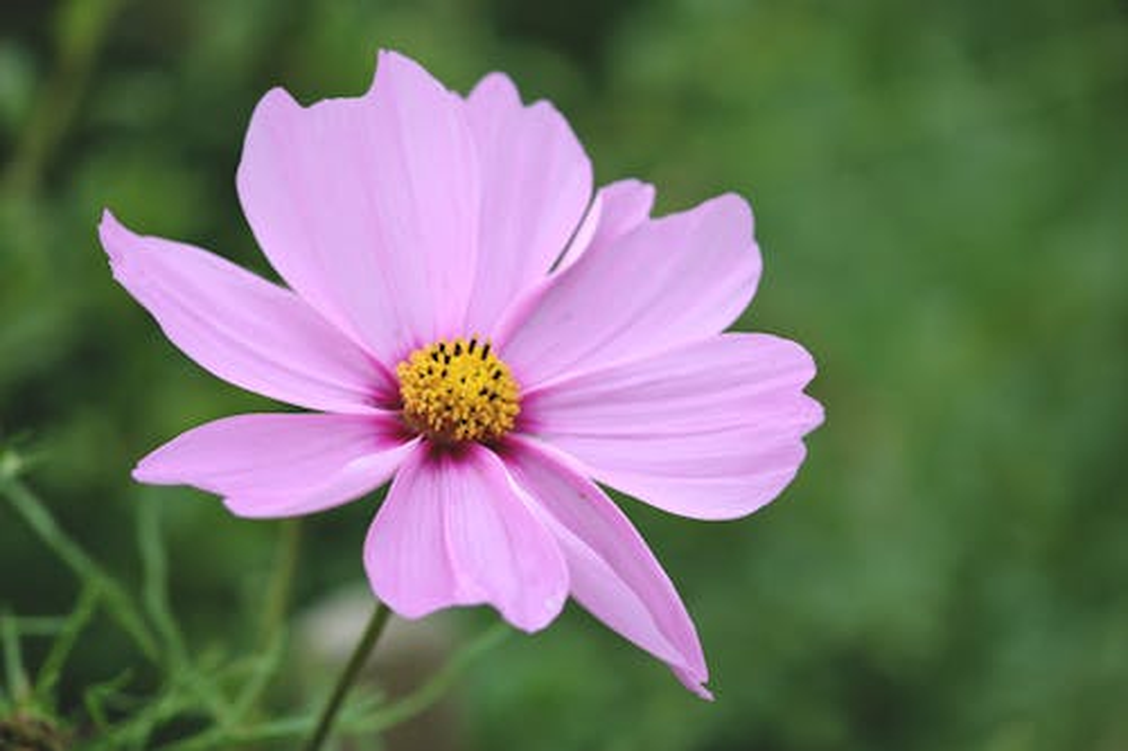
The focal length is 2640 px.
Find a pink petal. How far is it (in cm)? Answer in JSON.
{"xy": [371, 206], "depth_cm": 26.3}
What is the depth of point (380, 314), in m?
0.270
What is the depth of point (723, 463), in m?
0.257
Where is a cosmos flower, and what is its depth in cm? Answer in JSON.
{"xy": [479, 357], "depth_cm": 26.9}
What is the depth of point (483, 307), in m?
0.274
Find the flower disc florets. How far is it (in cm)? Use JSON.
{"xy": [459, 391], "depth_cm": 26.4}
